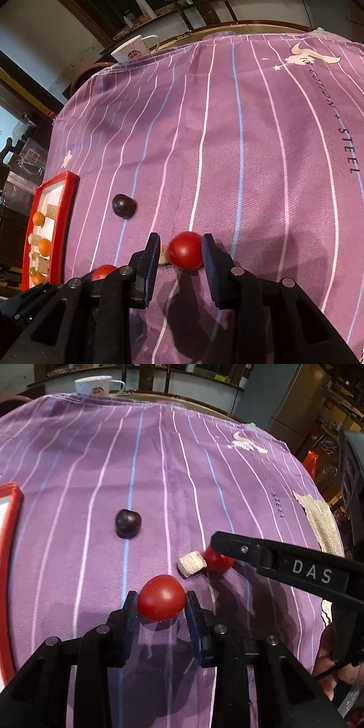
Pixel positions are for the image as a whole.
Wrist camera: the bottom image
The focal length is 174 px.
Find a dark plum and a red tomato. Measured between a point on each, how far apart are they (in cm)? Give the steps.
Dark plum: at (128, 523), depth ≈ 16.7 cm
Red tomato: at (161, 597), depth ≈ 10.7 cm
Difference in the image plane ≈ 6.4 cm
Depth difference = 16.7 − 10.7 = 6.0 cm
Distance = √(difference in the image plane² + depth difference²) = √(6.4² + 6.0²) = 8.8 cm
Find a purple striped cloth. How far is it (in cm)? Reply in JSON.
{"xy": [134, 459], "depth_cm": 23.7}
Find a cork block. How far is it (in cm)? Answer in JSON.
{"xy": [192, 567], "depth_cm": 15.6}
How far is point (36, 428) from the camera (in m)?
0.234
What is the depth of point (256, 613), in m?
0.163
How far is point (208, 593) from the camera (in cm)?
16.4
